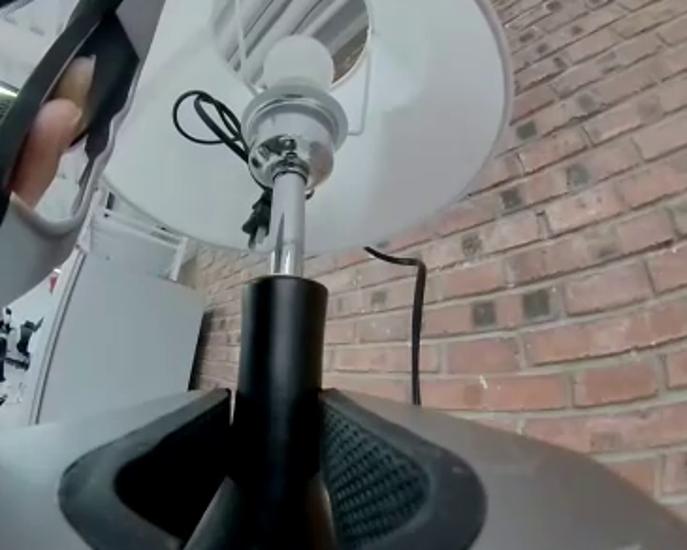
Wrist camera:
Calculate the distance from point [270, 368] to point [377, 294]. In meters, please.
0.505 meters
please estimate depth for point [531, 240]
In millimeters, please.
422 millimeters
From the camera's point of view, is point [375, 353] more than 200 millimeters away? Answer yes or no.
yes
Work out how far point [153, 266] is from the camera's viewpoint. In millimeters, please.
1677 millimeters
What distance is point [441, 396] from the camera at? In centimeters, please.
44.6 centimeters
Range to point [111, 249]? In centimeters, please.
145.6 centimeters
